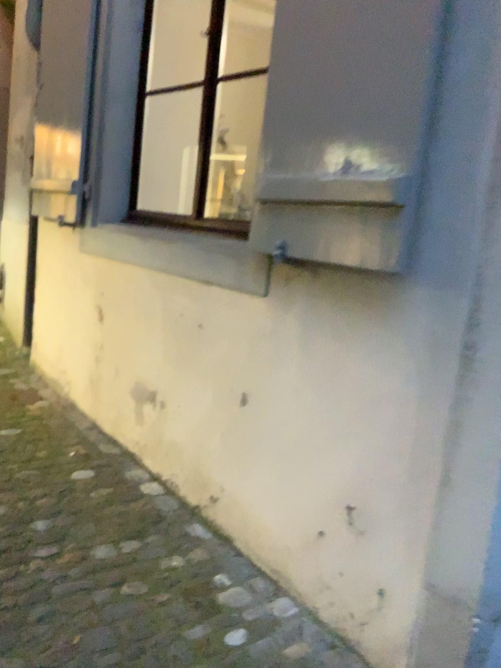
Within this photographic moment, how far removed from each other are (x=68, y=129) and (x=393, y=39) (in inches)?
83.4

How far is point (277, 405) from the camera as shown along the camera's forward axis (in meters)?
2.02

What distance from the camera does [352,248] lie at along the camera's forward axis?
1.64 m

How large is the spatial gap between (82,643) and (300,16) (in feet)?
6.09

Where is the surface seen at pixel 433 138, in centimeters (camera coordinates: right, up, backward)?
(45, 48, -152)

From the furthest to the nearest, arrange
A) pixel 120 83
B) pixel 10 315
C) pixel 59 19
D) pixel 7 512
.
pixel 10 315, pixel 59 19, pixel 120 83, pixel 7 512

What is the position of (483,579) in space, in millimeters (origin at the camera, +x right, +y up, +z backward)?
(556, -586, -1505)

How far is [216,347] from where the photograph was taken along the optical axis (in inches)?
89.3

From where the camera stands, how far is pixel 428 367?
158cm

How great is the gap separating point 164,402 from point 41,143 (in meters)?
1.77

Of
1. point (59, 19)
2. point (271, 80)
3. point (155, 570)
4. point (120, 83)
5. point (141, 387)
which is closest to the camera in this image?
point (271, 80)

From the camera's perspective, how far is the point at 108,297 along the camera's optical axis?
2927 millimetres

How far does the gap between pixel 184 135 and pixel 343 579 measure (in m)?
2.39

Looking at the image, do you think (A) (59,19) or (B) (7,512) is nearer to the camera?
(B) (7,512)

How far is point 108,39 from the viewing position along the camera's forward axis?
293cm

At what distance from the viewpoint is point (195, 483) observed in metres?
2.41

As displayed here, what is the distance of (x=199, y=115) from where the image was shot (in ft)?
9.34

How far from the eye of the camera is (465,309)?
149 centimetres

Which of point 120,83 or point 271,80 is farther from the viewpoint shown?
point 120,83

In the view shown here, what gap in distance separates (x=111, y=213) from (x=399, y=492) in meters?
2.06

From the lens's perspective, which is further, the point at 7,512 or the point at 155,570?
the point at 7,512

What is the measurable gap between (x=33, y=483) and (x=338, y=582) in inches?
51.2

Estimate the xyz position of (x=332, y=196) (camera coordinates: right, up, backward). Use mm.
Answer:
(222, 373, -1664)
